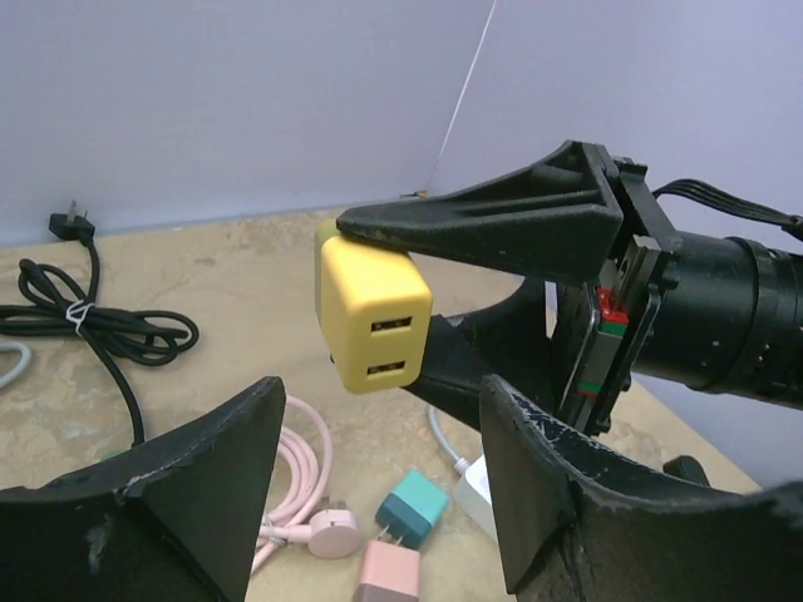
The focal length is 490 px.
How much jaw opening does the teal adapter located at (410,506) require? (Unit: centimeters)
4.1 cm
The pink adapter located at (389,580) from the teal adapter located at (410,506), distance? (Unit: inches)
2.3 in
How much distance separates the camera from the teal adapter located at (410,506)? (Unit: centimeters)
37.1 cm
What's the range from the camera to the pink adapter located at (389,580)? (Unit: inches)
12.8 in
